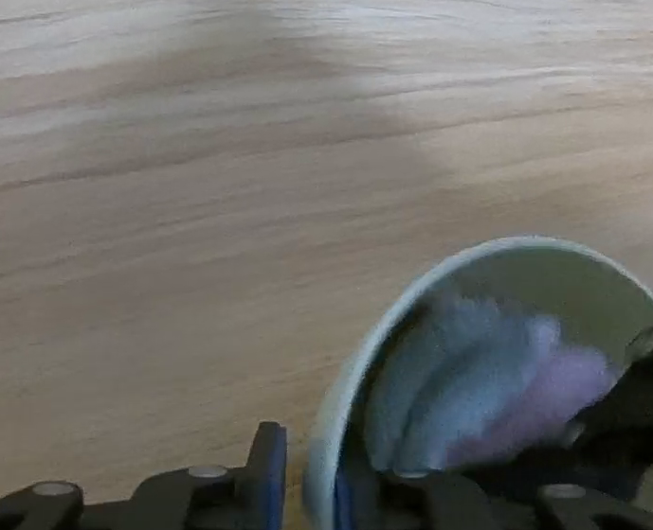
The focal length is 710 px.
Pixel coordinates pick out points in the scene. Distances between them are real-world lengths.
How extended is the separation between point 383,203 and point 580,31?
0.143 meters

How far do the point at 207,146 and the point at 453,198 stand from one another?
83mm

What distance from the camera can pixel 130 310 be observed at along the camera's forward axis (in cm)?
18.2

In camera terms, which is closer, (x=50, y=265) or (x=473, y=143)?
(x=50, y=265)

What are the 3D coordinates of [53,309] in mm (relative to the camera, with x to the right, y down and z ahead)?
(-70, 12, 174)

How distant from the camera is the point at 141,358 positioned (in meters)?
0.180

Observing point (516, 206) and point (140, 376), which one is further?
point (516, 206)

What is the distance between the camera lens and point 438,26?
25.5 centimetres

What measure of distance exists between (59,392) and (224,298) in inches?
2.04

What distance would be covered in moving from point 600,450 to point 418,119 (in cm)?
13.1

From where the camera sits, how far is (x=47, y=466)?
0.162 metres

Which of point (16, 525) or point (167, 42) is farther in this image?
point (167, 42)

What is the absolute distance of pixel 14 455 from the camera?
0.524 ft

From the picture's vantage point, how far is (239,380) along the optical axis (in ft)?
0.618

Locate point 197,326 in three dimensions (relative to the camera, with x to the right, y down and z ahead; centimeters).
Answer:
(-3.4, 1.6, 18.8)

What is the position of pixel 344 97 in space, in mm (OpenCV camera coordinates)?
(6, -55, 228)

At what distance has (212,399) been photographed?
18.4cm

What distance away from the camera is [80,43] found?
0.197m

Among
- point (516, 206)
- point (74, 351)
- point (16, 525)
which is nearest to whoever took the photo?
point (16, 525)

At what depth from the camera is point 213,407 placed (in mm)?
184

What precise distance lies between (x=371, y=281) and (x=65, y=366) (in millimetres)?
92

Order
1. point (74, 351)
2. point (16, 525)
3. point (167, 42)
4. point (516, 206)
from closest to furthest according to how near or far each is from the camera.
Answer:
point (16, 525)
point (74, 351)
point (167, 42)
point (516, 206)

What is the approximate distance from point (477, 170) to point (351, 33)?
6.4 cm
